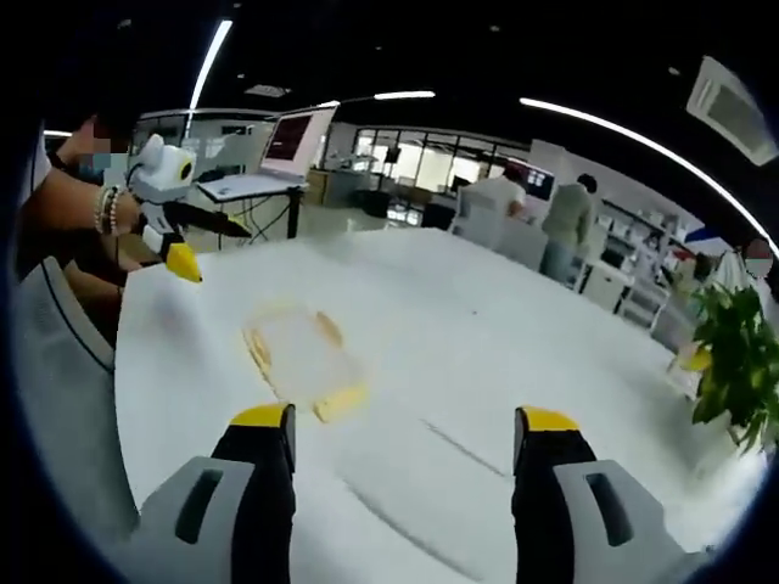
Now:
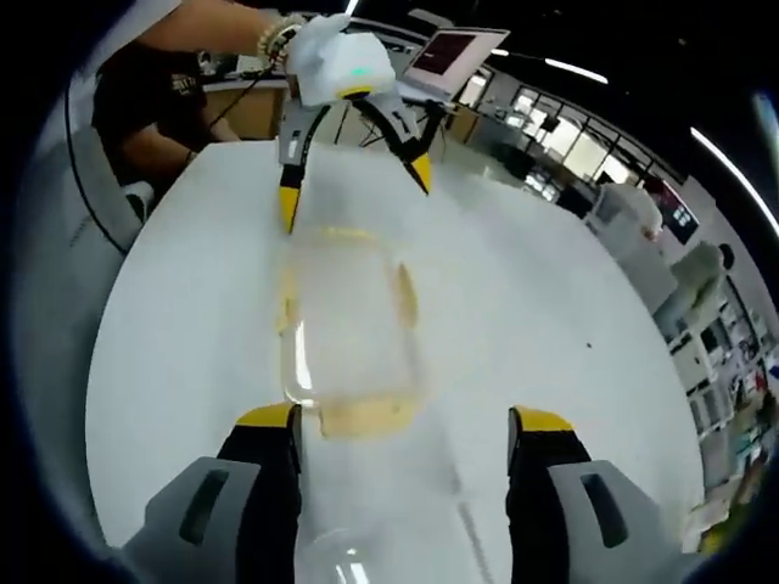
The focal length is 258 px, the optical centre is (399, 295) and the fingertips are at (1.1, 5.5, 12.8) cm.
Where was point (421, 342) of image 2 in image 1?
[353, 352]
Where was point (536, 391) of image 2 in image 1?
[452, 359]
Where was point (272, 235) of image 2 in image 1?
[216, 325]
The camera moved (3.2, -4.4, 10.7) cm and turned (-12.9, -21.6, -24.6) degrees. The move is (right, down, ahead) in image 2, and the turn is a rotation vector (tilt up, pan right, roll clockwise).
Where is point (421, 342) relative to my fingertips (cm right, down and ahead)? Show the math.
Same point in image 1: (353, 352)
Lens distortion: small
Without the rotation = (353, 352) rotated by (12.9, 21.6, 24.6) degrees = (442, 291)
Parallax in y = 291 - 342 = -51 px
Pixels from centre = 291 - 295 = -4 px
Depth = (focal length * move down - pixels from centre * move ahead) / parallax = (258 * (-4.4) - (-4) * 10.7) / (-51) = (-1135.2 - (-42.8)) / (-51) = -1092.4 / (-51) = 21.4 cm
Right of the camera = (x - centre x) * depth / focal length = (421 - 399) * 21.4 / 258 = 1.8 cm
Down from the camera = (y - centre y) * depth / focal length = (342 - 295) * 21.4 / 258 = 3.9 cm
From the fingertips = (right, down, depth) - fingertips = (1.8, 3.9, 21.4) - (1.1, 5.5, 12.8) = (0.7, -1.6, 8.6) cm
Would closing now pinch that exact spot? no
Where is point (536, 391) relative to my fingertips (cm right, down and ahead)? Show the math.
Same point in image 1: (452, 359)
Lens distortion: too large to triangulate
Estimated depth ≈ 22.5 cm
Right of the camera ≈ 14.0 cm
Down from the camera ≈ 9.8 cm
From the fingertips = (right, down, depth) - fingertips = (14.0, 9.8, 22.5) - (1.1, 5.5, 12.8) = (12.9, 4.3, 9.7) cm
Would closing now pinch that exact spot? no
